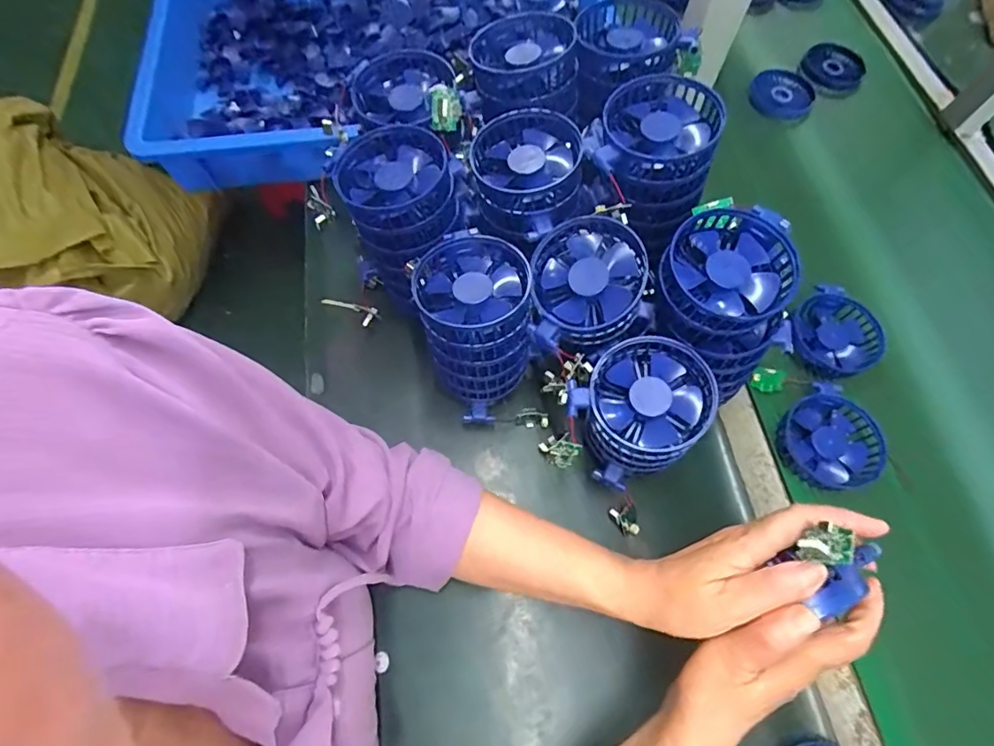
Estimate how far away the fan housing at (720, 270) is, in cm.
37.0
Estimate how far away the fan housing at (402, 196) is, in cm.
42.5
